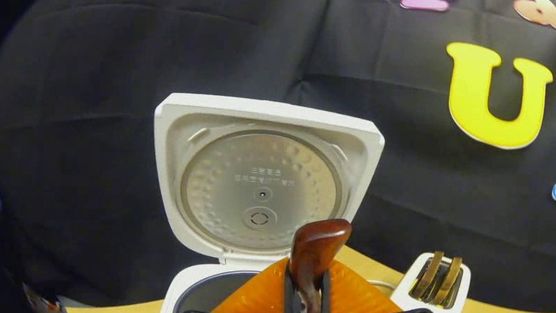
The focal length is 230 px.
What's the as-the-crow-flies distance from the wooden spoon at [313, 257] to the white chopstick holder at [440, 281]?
35.9 centimetres
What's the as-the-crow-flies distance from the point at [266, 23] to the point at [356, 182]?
80.4 centimetres
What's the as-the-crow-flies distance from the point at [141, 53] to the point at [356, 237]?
99.7 centimetres
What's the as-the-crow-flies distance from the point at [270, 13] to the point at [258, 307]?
97.1 centimetres
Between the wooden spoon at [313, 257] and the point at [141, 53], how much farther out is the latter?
43.4 centimetres
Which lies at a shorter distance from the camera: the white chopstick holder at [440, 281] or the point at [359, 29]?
the white chopstick holder at [440, 281]
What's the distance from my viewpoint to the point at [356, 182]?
24.7 centimetres
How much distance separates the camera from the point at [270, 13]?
72.9 centimetres
